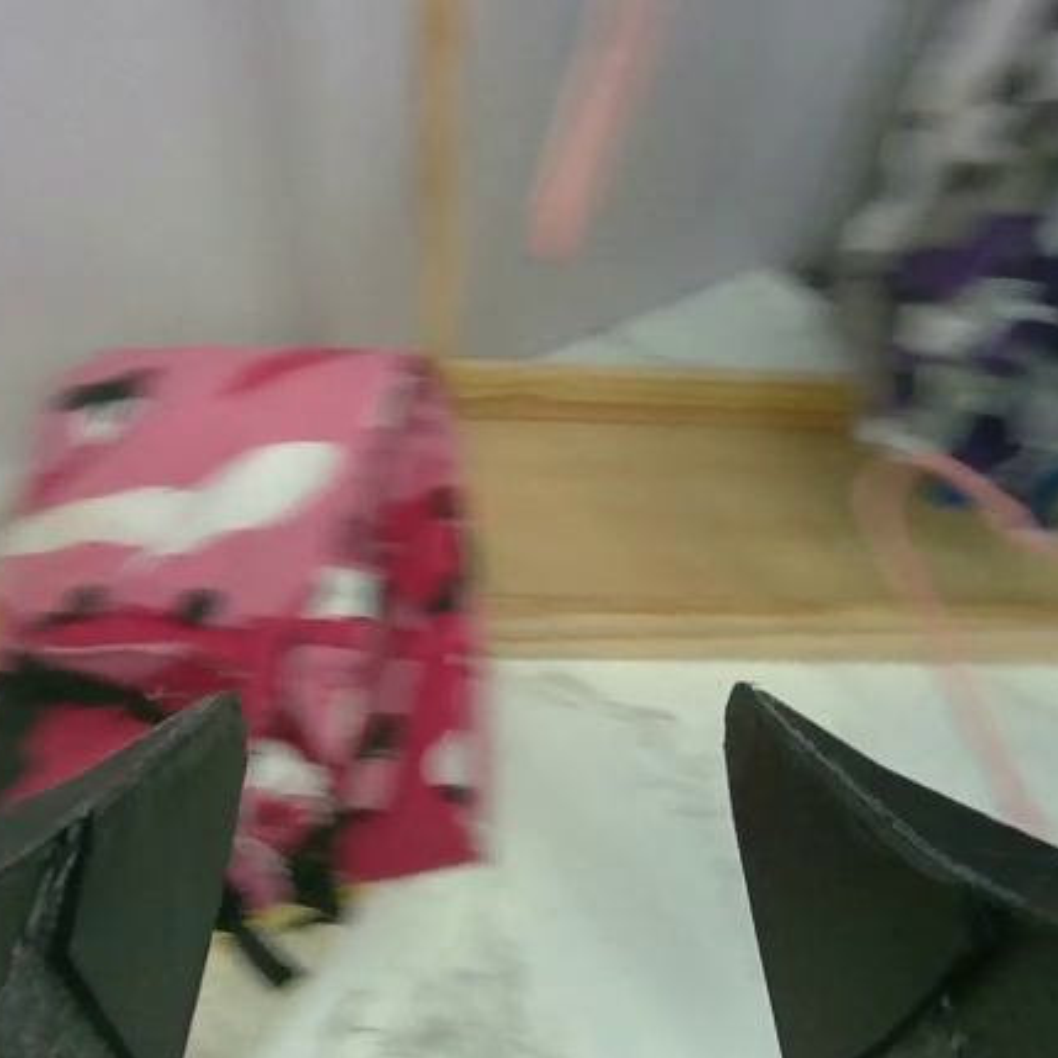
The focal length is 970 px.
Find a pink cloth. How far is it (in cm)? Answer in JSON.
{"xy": [240, 524], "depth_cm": 42.6}
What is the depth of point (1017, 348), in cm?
43.1
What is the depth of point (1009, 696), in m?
0.650
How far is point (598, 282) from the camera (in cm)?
81.4
